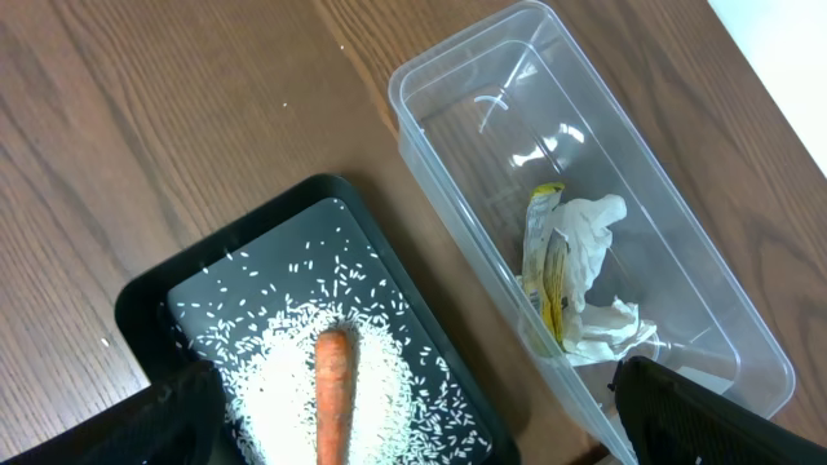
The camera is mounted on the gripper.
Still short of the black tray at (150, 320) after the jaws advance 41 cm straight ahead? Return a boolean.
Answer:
False
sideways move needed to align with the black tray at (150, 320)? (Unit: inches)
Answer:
7.9 in to the left
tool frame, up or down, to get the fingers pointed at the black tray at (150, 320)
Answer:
Down
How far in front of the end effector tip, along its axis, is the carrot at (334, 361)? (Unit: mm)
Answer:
167 mm
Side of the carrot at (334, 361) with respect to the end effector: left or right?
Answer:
Left
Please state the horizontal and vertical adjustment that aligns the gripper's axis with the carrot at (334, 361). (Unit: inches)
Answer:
2.4 in to the left and 5.9 in down
